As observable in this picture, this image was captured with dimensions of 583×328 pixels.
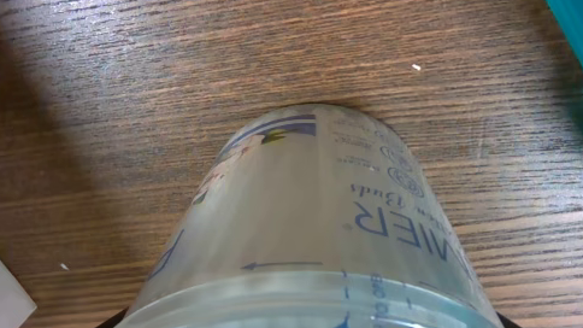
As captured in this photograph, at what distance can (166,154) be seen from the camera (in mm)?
136

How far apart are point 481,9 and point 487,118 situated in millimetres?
32

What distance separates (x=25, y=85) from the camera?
13.1 centimetres

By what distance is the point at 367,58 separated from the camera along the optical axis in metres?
0.112

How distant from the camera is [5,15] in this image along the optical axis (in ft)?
0.399

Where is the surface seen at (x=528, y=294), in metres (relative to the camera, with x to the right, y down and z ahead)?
(0.092, 0.051, 0.143)

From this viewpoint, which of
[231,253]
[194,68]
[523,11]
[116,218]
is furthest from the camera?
[116,218]

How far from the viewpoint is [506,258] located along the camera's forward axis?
137mm

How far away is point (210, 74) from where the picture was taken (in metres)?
0.121

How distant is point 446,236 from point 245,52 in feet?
0.248

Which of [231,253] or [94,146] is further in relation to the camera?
[94,146]

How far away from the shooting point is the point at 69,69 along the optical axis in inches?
4.99

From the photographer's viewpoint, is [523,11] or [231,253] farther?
[523,11]

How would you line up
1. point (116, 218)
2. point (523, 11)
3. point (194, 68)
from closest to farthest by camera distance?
point (523, 11) → point (194, 68) → point (116, 218)

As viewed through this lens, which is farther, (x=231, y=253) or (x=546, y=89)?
(x=546, y=89)

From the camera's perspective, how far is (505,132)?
0.379 feet

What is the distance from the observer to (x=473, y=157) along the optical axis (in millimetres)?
121

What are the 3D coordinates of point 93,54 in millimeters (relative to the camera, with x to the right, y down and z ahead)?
(-60, -33, 123)

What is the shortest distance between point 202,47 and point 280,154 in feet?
0.150

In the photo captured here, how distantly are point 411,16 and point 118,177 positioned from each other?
111 mm

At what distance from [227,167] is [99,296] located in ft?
0.372

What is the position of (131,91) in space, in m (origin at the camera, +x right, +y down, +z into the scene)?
(-0.050, -0.023, 0.127)
